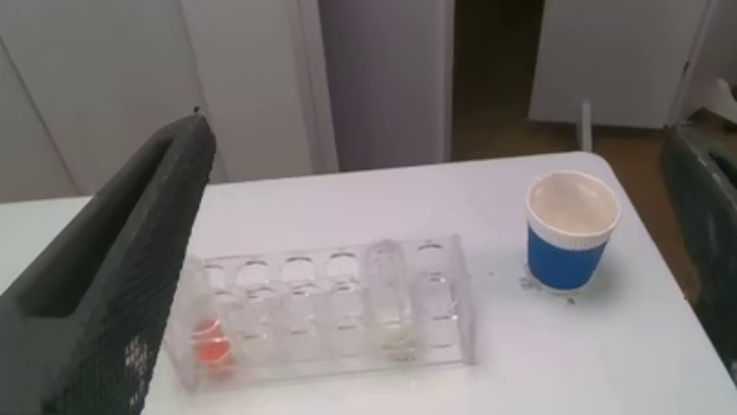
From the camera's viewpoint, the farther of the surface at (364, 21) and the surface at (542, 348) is the surface at (364, 21).
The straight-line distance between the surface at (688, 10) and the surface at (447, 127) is 0.71 metres.
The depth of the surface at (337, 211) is 0.63 metres.
